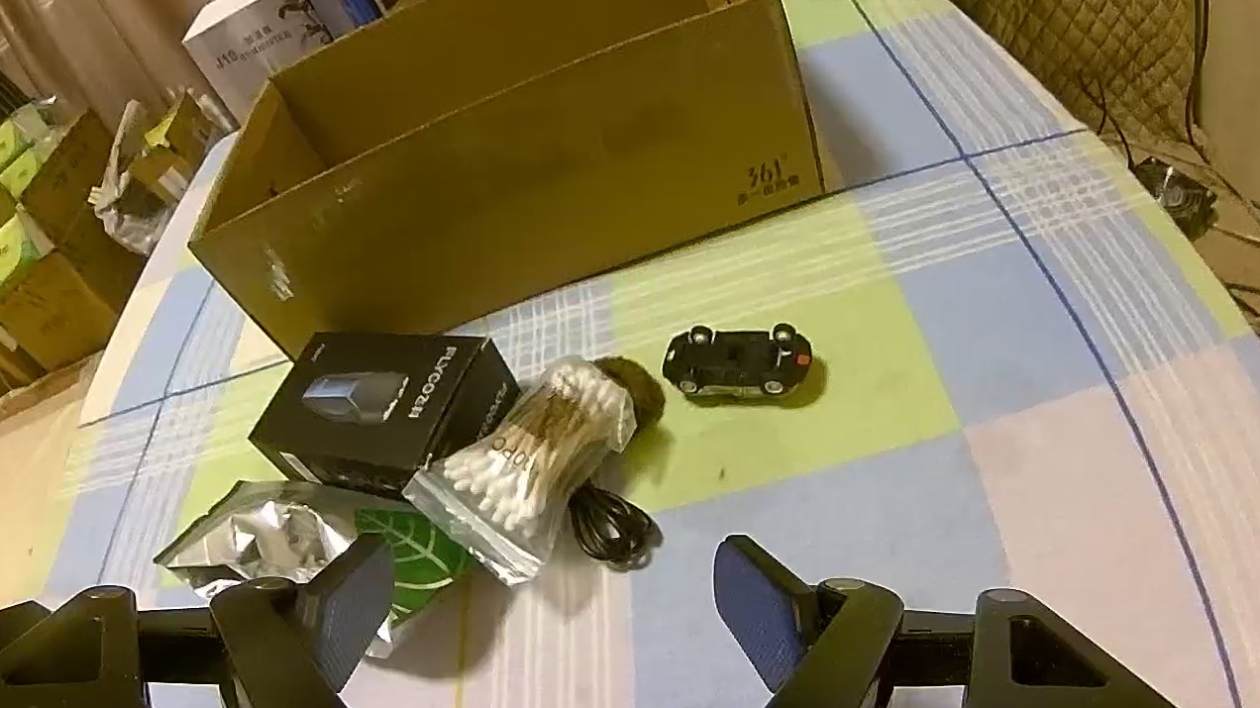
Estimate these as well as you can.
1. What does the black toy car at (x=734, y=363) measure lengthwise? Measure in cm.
6.6 cm
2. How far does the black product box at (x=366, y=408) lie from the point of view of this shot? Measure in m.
0.355 m
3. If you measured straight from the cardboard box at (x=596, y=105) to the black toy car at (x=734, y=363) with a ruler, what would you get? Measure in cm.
13.8 cm
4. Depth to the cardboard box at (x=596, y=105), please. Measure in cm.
33.7 cm
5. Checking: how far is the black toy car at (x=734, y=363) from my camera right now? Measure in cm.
31.9 cm
